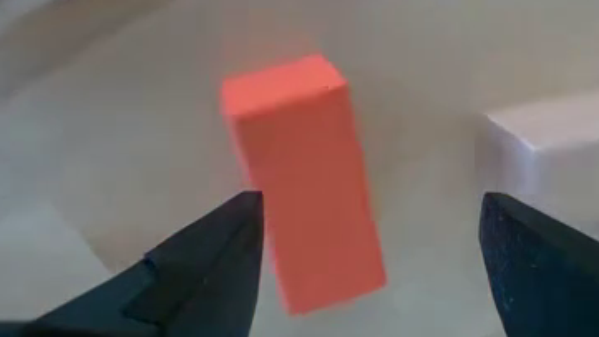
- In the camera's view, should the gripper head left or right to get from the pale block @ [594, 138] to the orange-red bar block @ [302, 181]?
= left
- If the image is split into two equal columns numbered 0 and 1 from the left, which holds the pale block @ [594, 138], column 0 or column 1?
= column 1
